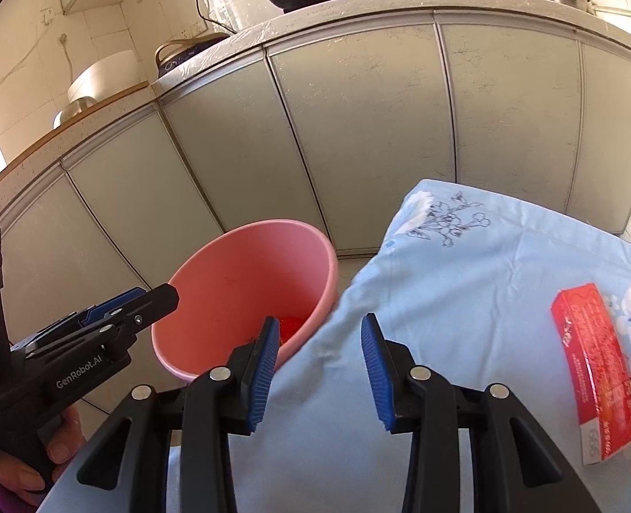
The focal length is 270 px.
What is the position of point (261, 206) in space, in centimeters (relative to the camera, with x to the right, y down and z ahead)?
(-17.1, -15.8, 84.0)

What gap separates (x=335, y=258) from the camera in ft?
0.857

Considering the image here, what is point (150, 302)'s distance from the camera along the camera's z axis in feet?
0.459

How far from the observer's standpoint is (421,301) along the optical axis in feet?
0.688

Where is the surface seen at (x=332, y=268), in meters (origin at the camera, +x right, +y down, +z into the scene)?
(0.015, 0.011, 0.250)

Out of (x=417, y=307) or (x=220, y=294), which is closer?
(x=417, y=307)

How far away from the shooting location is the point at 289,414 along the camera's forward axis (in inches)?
6.72

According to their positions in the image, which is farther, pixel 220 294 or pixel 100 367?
pixel 220 294

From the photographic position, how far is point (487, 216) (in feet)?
0.762

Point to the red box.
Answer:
(591,371)

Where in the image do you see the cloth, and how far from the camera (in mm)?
(451, 292), 205 mm

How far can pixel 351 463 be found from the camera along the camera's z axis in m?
0.135

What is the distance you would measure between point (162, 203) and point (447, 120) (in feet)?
2.578

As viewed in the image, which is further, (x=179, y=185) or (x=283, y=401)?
(x=179, y=185)

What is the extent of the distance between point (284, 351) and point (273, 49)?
63.0 cm

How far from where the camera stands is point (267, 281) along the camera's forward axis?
0.395 m

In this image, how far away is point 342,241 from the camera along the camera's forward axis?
0.875 m

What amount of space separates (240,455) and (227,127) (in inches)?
29.18

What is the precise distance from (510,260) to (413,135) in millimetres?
482
